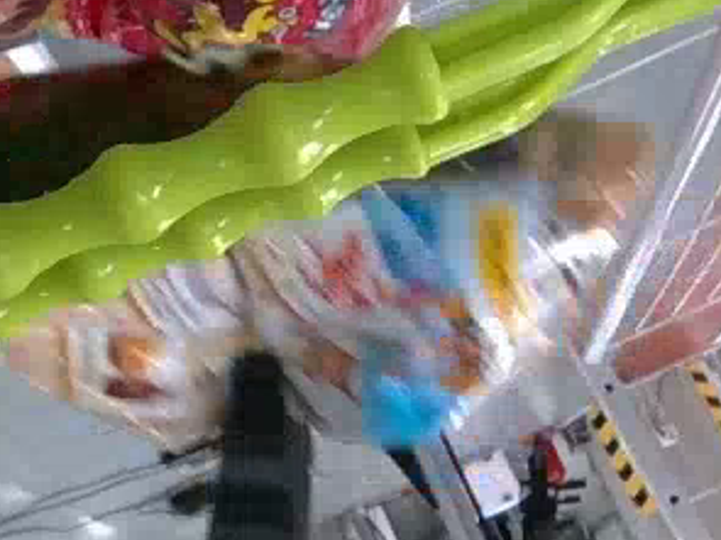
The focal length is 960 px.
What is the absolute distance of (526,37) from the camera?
5.44 inches

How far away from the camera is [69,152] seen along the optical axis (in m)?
0.201

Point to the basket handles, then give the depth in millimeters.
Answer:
(152, 186), 123 millimeters

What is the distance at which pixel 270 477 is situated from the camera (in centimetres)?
25.0

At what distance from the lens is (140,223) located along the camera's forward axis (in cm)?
12.4
